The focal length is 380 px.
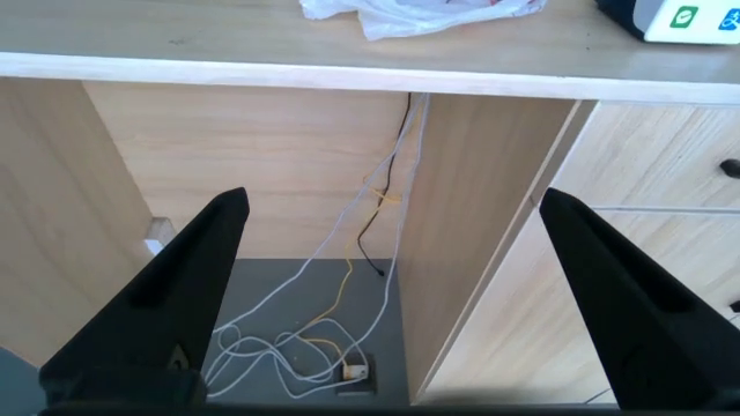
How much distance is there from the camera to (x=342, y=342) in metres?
1.109

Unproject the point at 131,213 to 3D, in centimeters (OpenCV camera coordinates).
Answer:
(-60.3, -1.3, 98.0)

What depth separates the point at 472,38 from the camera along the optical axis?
0.314m

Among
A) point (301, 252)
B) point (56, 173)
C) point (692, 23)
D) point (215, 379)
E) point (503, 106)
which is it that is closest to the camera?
point (692, 23)

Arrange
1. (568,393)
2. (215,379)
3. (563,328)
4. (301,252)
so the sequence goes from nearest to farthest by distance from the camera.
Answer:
(563,328) < (568,393) < (215,379) < (301,252)

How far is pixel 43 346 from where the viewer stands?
727 millimetres

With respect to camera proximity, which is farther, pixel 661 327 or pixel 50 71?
pixel 50 71

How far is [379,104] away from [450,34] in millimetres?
536

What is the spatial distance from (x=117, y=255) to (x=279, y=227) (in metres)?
0.412

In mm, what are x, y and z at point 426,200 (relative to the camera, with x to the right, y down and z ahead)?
(132, -39, 858)

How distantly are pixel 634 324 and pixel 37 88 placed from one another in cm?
92.7

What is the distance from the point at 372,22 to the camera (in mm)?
273

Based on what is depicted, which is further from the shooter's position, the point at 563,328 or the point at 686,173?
the point at 563,328

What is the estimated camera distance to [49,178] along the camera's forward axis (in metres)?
0.718

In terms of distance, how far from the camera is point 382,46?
296mm

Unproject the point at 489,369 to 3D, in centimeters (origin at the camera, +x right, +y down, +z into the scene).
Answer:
(24.8, 30.5, 77.4)

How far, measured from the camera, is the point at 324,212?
1.103 meters

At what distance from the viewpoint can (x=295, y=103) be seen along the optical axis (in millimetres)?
839

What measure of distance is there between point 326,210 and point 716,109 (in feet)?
2.900

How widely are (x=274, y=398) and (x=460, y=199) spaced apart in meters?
0.778

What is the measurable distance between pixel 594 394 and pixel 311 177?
89.3 centimetres

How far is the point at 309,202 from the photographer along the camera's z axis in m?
1.073

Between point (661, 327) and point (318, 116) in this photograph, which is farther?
point (318, 116)
